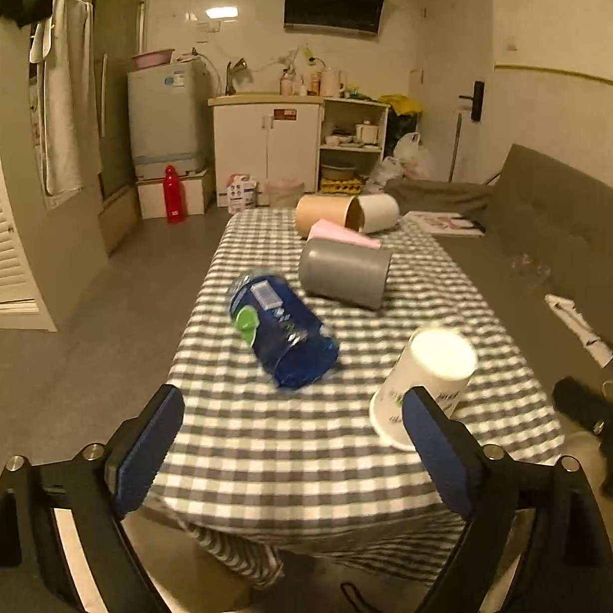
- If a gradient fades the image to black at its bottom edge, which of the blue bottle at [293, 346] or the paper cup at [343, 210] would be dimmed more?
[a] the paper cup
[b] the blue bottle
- [b] the blue bottle
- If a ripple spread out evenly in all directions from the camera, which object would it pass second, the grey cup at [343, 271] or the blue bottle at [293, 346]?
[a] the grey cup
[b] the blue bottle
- [a] the grey cup
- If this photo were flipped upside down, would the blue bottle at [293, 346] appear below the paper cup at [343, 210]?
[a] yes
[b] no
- [b] no
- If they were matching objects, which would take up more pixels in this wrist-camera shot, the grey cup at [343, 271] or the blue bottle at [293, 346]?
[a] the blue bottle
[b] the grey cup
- [a] the blue bottle
